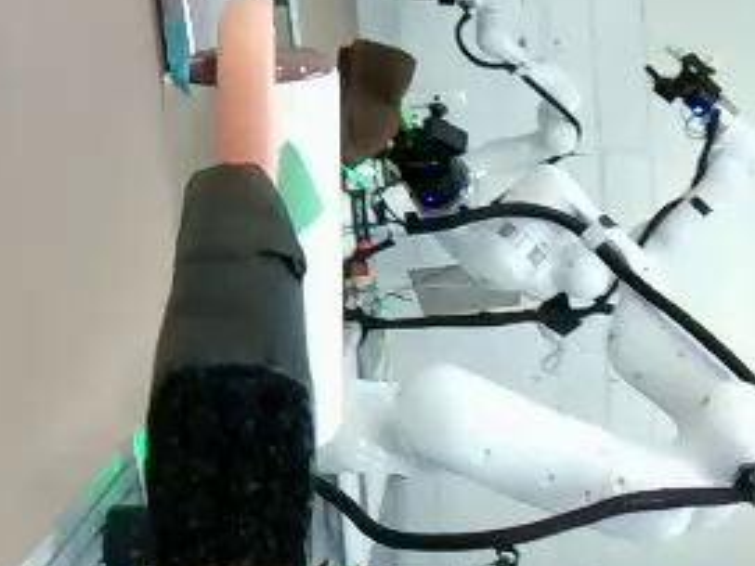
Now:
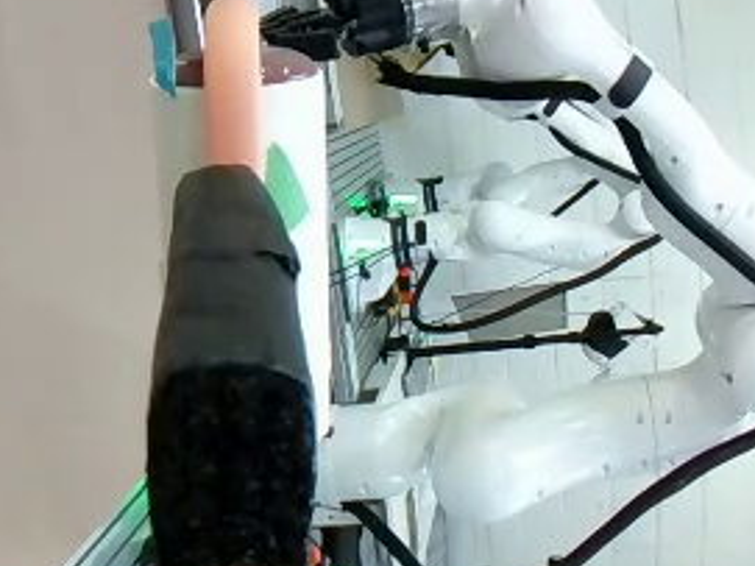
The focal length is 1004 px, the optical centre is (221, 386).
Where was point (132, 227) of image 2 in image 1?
[110, 197]
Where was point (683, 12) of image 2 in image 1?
out of view
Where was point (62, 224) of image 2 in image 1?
[44, 193]
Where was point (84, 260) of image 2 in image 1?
[65, 230]
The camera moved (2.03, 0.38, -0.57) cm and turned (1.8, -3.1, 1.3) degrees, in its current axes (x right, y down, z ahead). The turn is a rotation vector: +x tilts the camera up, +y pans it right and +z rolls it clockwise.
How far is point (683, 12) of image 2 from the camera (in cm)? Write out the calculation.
In image 1: out of view, so can't triangulate
Depth by eye ≈ 341.0 cm
